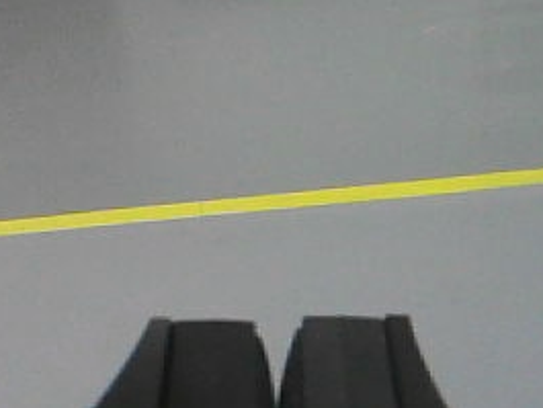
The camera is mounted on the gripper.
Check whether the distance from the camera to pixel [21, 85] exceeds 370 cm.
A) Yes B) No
B) No
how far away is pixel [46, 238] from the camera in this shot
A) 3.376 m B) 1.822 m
B) 1.822 m
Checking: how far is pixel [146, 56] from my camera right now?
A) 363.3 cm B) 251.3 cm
B) 251.3 cm
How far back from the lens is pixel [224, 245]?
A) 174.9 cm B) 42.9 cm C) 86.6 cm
A) 174.9 cm
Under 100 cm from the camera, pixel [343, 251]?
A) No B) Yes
A) No
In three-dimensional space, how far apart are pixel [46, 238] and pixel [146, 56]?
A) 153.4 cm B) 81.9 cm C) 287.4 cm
B) 81.9 cm
